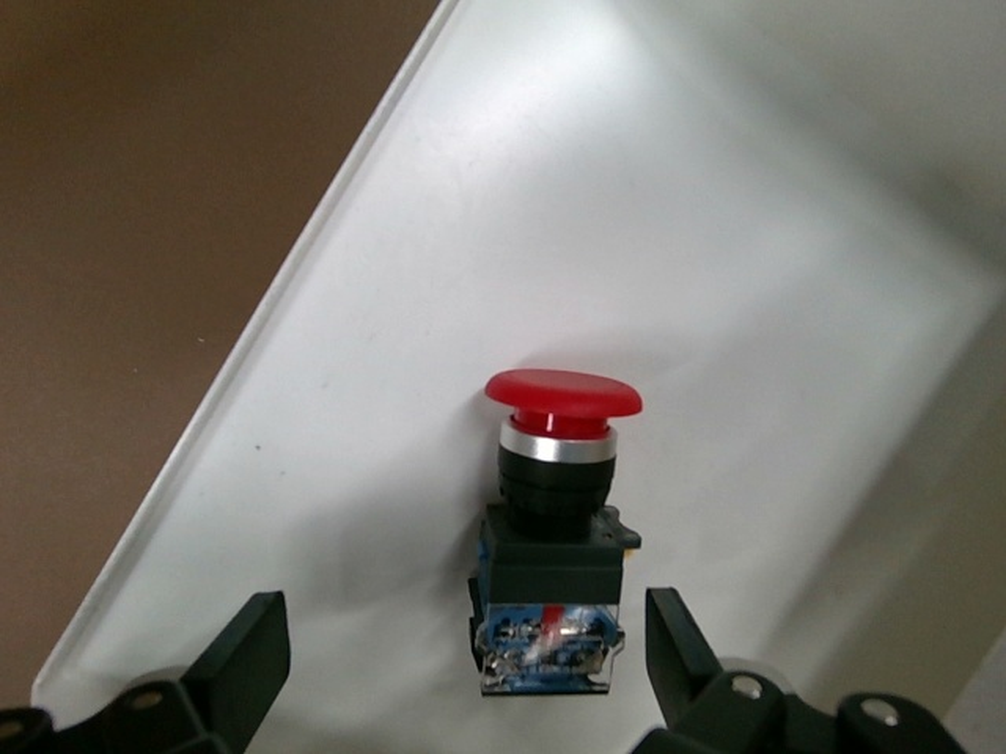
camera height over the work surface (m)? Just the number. 0.319
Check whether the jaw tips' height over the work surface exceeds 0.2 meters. no
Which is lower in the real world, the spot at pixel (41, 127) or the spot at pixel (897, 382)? spot at pixel (41, 127)
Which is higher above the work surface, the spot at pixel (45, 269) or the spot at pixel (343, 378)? spot at pixel (343, 378)
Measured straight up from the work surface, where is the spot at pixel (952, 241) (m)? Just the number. 0.152
